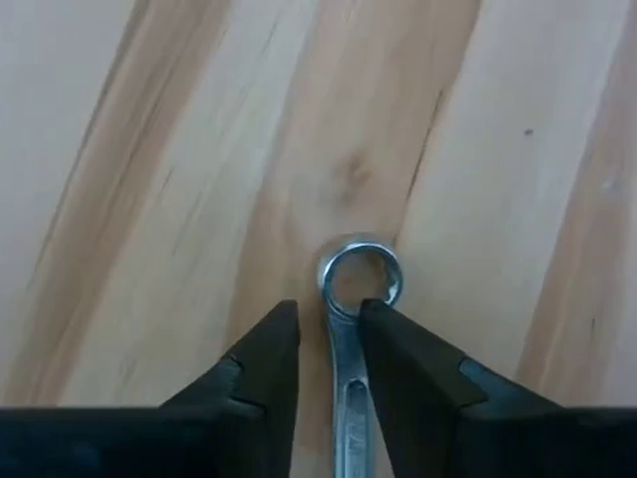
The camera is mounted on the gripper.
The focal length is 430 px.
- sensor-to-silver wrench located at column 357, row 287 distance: 0.112 m
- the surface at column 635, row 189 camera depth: 0.124 m
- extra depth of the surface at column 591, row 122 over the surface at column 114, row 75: 0.021 m
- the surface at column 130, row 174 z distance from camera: 0.102 m
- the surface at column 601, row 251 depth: 0.123 m
